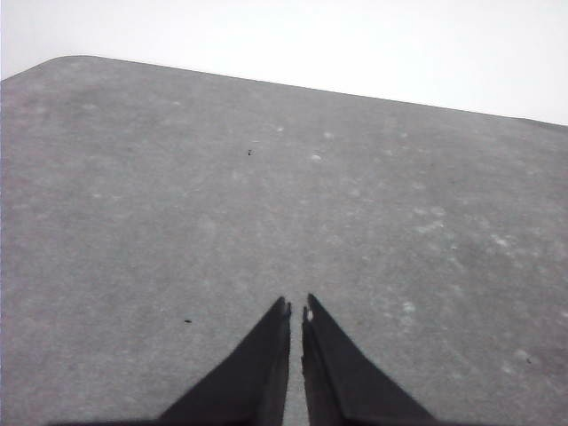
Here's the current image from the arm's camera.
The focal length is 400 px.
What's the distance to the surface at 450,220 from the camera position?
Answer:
40.1 cm
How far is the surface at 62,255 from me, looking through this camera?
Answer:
28.6 cm
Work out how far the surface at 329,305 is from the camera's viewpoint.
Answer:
28.2 cm
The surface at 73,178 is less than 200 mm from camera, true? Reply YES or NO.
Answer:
NO
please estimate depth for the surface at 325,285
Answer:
29.8 cm
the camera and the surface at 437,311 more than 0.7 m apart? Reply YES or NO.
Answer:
NO
